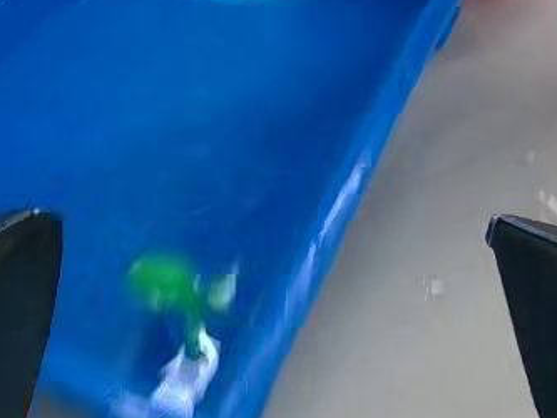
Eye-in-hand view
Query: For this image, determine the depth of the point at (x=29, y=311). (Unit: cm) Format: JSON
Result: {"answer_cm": 8.3}
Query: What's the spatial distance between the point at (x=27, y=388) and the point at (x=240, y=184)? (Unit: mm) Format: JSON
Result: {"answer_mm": 180}
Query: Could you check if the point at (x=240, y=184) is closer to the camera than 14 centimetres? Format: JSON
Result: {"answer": false}
